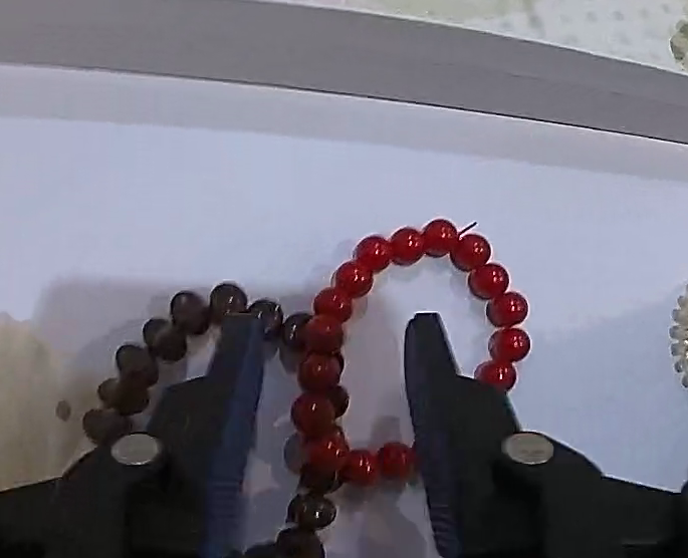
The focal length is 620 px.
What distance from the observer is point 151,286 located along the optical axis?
15.1cm

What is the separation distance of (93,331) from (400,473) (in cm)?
8.2

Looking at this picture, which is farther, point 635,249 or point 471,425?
point 635,249

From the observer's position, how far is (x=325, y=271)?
0.159 m

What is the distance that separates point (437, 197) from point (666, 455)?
0.107 meters

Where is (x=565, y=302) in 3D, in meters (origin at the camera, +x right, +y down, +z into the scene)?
(0.063, 0.008, 0.170)

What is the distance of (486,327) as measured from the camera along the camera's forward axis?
0.539 ft

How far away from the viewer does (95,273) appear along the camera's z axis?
0.488ft

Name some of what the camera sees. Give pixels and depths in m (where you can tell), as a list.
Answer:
- white box (95, 23): 0.141 m
- brown bracelet (147, 373)

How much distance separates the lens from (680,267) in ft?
0.591

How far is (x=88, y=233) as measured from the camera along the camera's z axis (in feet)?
0.493

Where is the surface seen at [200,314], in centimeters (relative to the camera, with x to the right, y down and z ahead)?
(-3.4, 0.9, 14.4)

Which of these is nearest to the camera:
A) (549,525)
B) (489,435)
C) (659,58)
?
(549,525)

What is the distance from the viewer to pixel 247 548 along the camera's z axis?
0.454ft

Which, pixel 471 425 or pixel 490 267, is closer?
pixel 471 425

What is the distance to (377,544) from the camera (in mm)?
147

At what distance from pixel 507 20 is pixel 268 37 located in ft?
0.293

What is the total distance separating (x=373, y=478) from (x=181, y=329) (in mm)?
56
